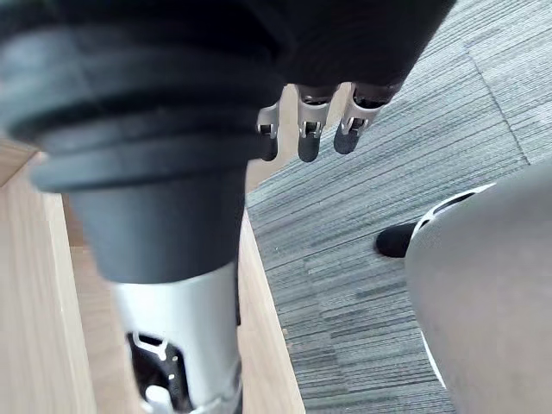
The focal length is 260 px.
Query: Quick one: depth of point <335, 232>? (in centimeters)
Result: about 61.7cm
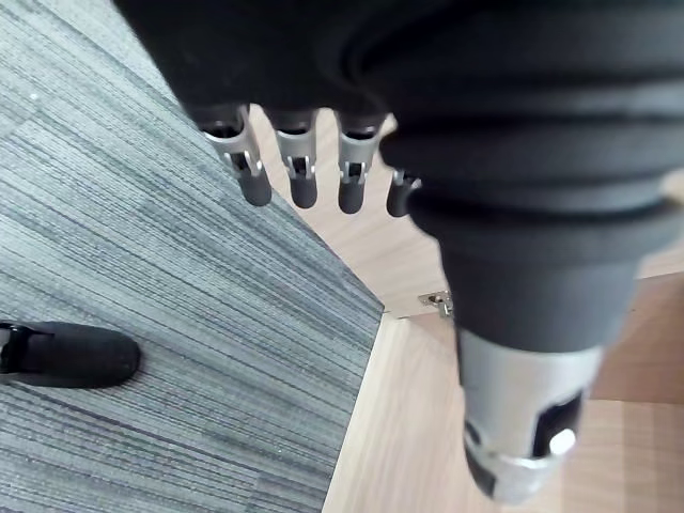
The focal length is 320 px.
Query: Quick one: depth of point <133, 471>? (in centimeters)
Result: about 36.5cm
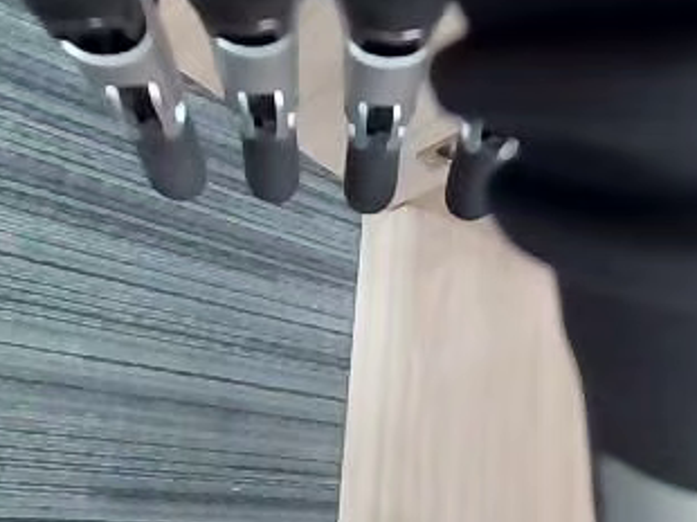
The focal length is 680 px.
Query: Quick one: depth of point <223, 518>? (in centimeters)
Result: about 52.3cm
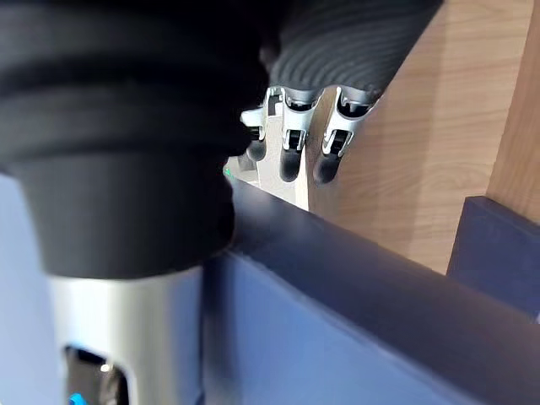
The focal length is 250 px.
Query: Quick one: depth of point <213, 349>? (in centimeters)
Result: about 9.4cm
